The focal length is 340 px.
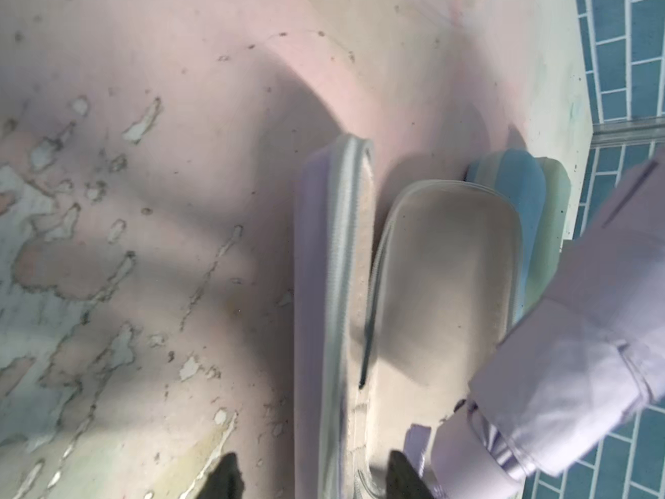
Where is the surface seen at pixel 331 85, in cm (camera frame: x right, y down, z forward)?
(-0.1, -6.9, 15.7)

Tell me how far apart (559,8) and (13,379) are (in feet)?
1.896

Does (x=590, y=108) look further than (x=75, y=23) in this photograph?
Yes

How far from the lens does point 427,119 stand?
224 mm

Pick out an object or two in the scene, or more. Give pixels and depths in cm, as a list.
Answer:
- umbrella [628,306]: 12.7 cm

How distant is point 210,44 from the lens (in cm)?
11.3

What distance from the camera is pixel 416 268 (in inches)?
7.54

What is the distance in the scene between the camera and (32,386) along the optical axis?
0.280 ft

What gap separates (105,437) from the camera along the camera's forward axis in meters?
0.100

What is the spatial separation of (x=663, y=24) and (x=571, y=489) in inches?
28.99

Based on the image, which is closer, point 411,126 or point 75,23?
point 75,23

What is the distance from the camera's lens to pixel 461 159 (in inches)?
10.52

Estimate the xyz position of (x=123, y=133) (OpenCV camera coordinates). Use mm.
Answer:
(-61, -31, 96)

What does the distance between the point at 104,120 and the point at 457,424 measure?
0.548ft

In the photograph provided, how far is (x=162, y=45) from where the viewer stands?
10.2cm

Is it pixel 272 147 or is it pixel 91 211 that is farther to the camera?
pixel 272 147

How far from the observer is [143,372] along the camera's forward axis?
0.350 feet

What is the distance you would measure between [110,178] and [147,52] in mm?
36
